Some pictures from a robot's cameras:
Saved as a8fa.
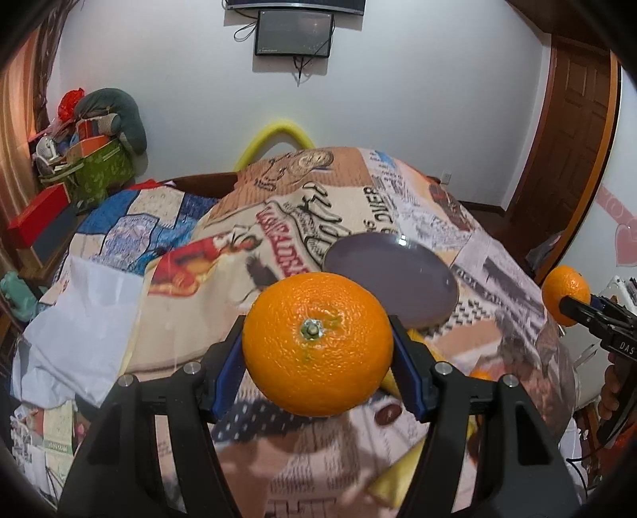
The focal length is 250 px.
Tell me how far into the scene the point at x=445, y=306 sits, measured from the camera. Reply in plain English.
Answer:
Along the camera's viewing axis, the point at x=445, y=306 is 27.6 cm out.
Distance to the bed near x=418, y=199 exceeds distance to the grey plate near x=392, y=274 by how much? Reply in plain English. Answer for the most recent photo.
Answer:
The bed near x=418, y=199 sits deeper in the scene than the grey plate near x=392, y=274, by 24.8 cm.
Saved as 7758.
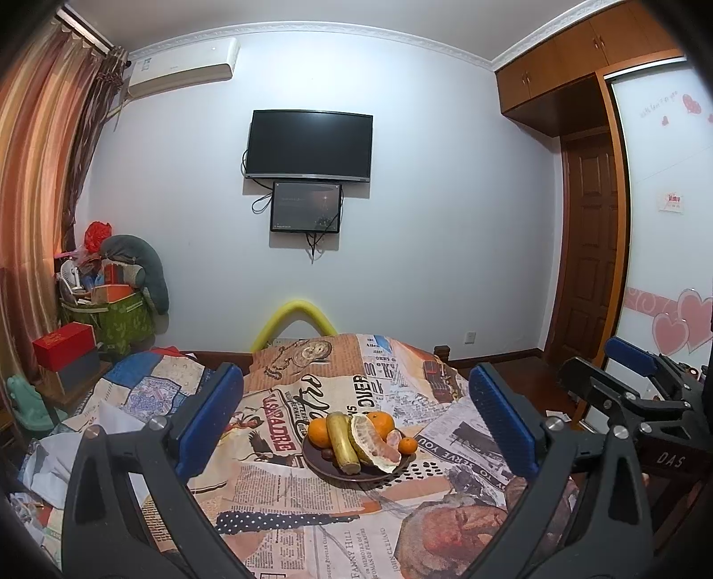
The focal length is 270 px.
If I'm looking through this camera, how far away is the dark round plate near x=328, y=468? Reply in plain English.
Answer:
Seen from the camera, the dark round plate near x=328, y=468 lies at a depth of 37.5 cm.
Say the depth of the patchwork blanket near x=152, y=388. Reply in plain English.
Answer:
Relative to the camera, the patchwork blanket near x=152, y=388 sits at a depth of 72.1 cm.
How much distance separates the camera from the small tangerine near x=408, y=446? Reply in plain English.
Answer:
The z-distance from the camera to the small tangerine near x=408, y=446 is 40.4 cm.
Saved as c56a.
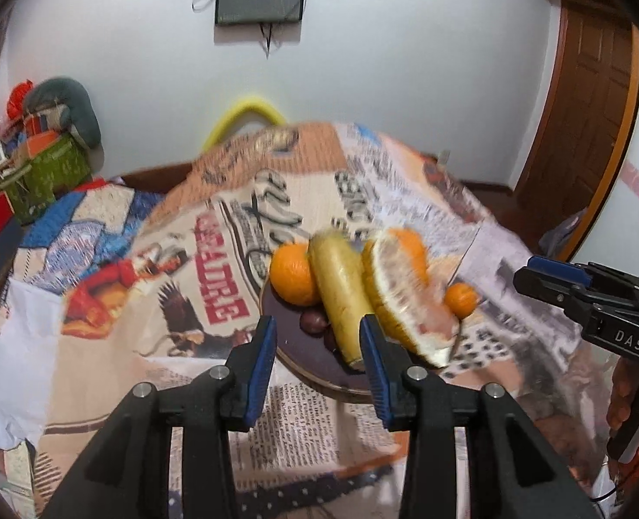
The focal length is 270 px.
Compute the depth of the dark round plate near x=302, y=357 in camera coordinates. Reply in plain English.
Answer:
From where the picture was taken, the dark round plate near x=302, y=357 is about 19.5 cm away.
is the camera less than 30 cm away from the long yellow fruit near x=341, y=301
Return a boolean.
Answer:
true
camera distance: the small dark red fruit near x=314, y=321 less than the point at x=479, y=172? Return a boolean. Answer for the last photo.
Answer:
true
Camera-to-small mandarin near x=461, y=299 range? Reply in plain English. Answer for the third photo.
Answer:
The depth of the small mandarin near x=461, y=299 is 21.8 cm.
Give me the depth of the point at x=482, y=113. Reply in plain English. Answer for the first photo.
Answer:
Looking through the camera, the point at x=482, y=113 is about 130.4 cm away.
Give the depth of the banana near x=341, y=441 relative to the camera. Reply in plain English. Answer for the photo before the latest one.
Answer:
Along the camera's viewing axis, the banana near x=341, y=441 is 38.7 cm out.
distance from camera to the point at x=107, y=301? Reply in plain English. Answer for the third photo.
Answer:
The camera is separated from the point at x=107, y=301 by 22.4 cm.
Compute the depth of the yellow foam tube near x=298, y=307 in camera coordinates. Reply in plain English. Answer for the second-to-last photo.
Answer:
From the lens, the yellow foam tube near x=298, y=307 is about 161.5 cm away.
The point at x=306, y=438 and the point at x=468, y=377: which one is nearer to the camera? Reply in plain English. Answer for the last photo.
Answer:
From the camera's viewpoint, the closer of the point at x=306, y=438 and the point at x=468, y=377 is the point at x=306, y=438.
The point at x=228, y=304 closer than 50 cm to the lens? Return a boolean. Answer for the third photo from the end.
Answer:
true
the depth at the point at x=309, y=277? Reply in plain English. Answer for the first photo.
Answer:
From the lens, the point at x=309, y=277 is about 10.4 cm away.
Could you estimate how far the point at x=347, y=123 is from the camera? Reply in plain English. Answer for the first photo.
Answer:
The photo places the point at x=347, y=123 at a depth of 132.6 cm.
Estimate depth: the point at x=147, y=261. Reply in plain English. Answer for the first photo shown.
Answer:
The z-distance from the camera to the point at x=147, y=261 is 54.3 cm.
